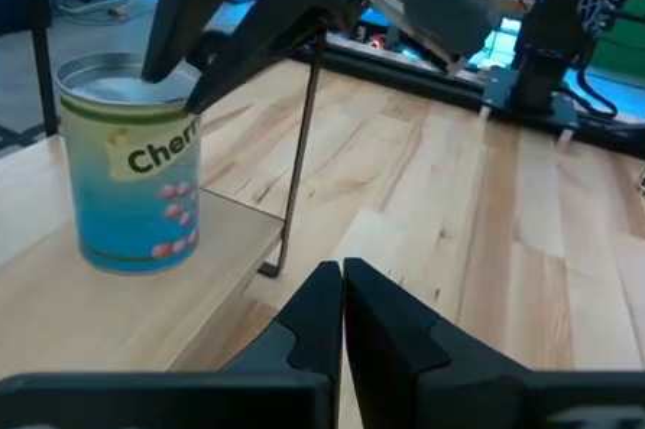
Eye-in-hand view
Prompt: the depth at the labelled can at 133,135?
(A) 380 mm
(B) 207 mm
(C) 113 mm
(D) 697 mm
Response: B

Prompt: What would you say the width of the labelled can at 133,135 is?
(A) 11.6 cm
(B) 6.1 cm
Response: B

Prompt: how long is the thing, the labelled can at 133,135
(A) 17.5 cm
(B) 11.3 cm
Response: B

